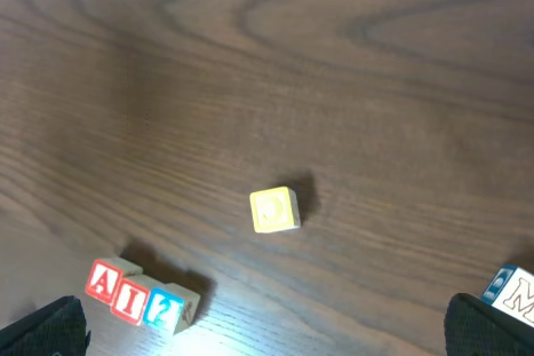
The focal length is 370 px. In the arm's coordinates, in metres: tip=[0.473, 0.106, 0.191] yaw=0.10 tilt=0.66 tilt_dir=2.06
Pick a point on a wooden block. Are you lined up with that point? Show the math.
Wooden block: at (169, 311)
Spot straight below the gripper: (333, 278)
Offset right in the image ≈ -0.122 m
Offset up in the image ≈ -0.027 m
Image right, in the arm's axes = (cos(yaw), sin(yaw)) = (cos(0.10), sin(0.10)) = (0.995, 0.100)
Image up, in the arm's axes = (-sin(yaw), cos(yaw)) = (-0.100, 0.995)
Move = offset right · image right + offset up · image up = -0.122 · (0.995, 0.100) + (-0.027) · (-0.100, 0.995) = (-0.119, -0.039) m
Target = tip + move = (0.473, 0.106) + (-0.119, -0.039) = (0.354, 0.067) m
Length of the move = √((-0.119)² + (-0.039)²) = 0.125 m
Lined up (within 0.02 m)? 0.125 ≥ 0.02, so no
